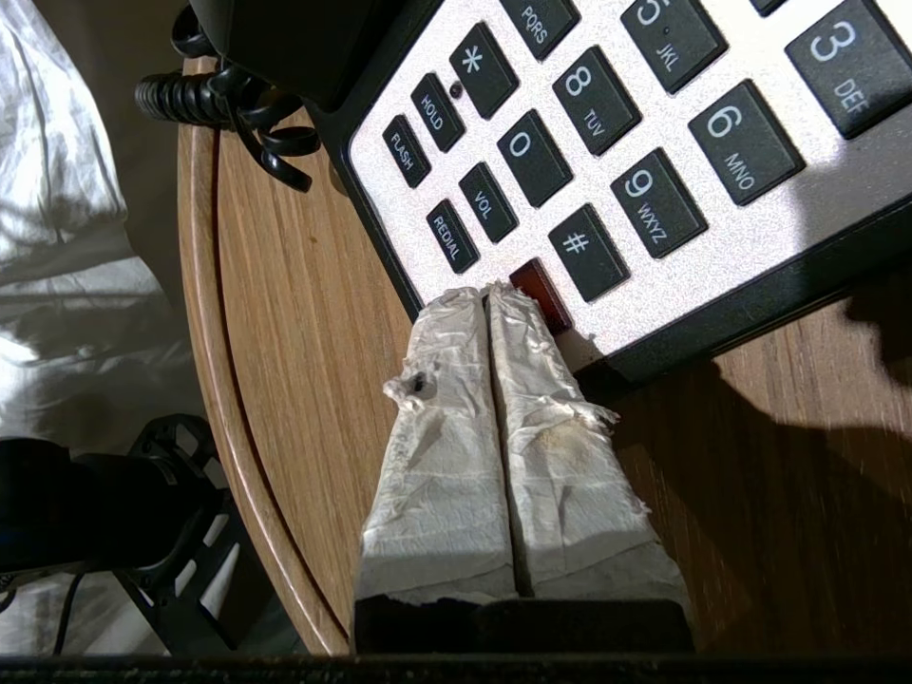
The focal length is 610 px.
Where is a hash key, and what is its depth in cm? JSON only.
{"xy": [586, 253], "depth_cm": 10.6}
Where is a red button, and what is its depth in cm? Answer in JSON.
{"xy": [540, 290], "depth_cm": 11.6}
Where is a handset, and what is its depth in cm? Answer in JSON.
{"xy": [276, 38], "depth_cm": 12.7}
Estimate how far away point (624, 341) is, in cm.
10.6
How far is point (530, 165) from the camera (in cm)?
11.0
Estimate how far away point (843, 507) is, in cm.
12.2
